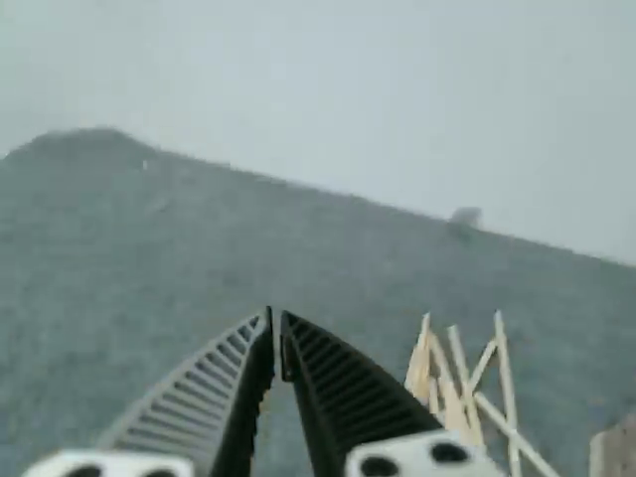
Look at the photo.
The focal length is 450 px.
How much further away from here is pixel [426, 88] than pixel [146, 234]?
=> 80 mm
How much further away from here is pixel [214, 270] than pixel [428, 439]?
=> 272 mm
How much further away from here is pixel [566, 221] than pixel [426, 426]?
=> 398 mm
